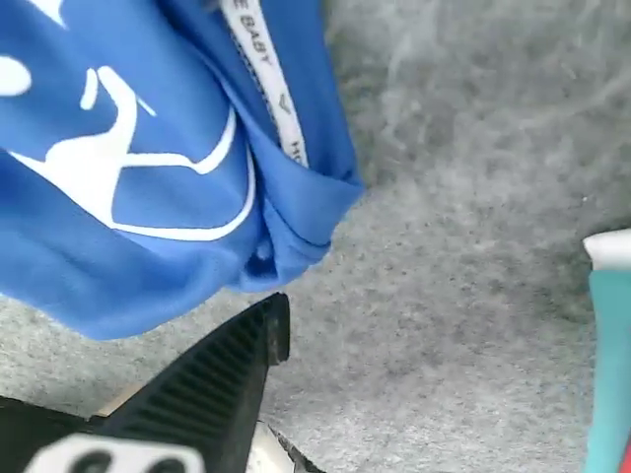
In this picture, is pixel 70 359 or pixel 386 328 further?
pixel 70 359

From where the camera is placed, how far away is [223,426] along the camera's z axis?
3.48 inches

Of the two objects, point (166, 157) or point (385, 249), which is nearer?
point (166, 157)

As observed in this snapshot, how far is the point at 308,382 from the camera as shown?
22.0cm

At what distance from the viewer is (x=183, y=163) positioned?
4.57 inches

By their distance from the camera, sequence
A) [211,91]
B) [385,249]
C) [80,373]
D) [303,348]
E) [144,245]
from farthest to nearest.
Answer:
[80,373] → [303,348] → [385,249] → [144,245] → [211,91]

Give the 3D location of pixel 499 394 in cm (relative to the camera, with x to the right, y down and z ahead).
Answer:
(8.6, 7.4, 20.6)

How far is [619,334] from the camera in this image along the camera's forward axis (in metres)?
0.139

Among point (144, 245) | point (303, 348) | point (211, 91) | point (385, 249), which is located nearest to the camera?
point (211, 91)

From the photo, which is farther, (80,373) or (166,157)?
(80,373)

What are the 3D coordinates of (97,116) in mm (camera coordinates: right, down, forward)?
(-54, -29, 114)

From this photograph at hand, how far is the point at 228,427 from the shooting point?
8.9cm

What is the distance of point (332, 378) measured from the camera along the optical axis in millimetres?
215

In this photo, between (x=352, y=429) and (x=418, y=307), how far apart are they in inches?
3.89

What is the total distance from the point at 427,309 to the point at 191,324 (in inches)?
4.12

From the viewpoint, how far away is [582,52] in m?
0.116

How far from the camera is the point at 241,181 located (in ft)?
0.386

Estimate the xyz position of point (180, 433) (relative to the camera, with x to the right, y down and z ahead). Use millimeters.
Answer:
(-24, 37, 84)

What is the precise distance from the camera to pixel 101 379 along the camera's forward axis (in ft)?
0.799

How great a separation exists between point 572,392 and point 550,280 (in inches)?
2.78

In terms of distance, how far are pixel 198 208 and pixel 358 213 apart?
5.7 centimetres

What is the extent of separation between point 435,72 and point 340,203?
0.146ft

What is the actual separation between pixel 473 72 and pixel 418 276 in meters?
0.076
